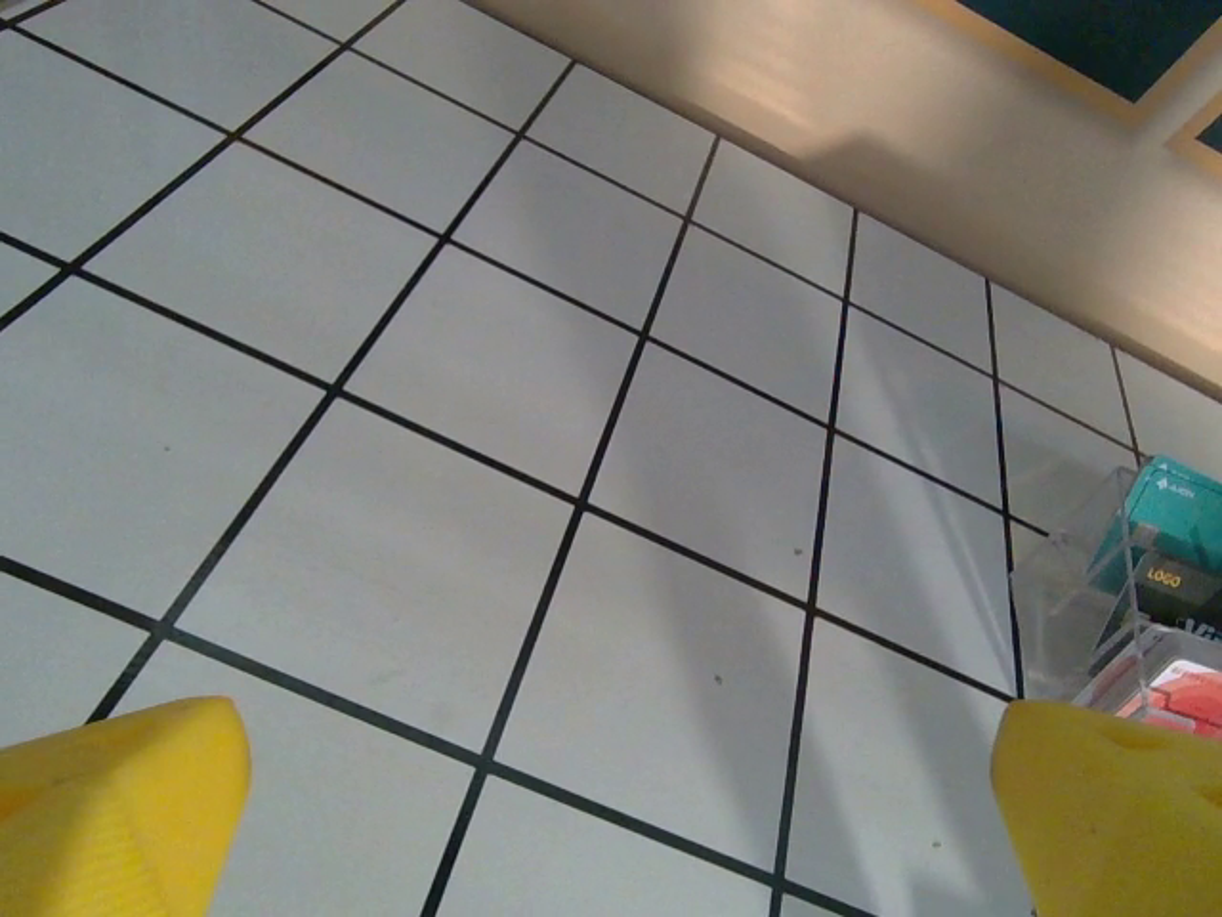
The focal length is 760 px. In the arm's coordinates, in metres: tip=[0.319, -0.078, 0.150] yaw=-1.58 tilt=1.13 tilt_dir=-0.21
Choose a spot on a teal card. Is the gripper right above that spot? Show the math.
Teal card: at (1179, 503)
Where the gripper would land: (416, 881)
Offset right in the image ≈ 0.277 m
Offset up in the image ≈ 0.141 m
Image right, in the arm's axes = (cos(yaw), sin(yaw)) = (cos(-1.58), sin(-1.58)) = (-0.009, -1.000)
Image up, in the arm's axes = (-sin(yaw), cos(yaw)) = (1.000, -0.009)
Move = offset right × image right + offset up × image up = 0.277 × (-0.009, -1.000) + 0.141 × (1.000, -0.009) = (0.139, -0.278) m
New position = tip + move = (0.319, -0.078) + (0.139, -0.278) = (0.458, -0.356) m
Length of the move = √(0.139² + (-0.278)²) = 0.311 m
Lined up (within 0.02 m)? 0.311 ≥ 0.02, so no
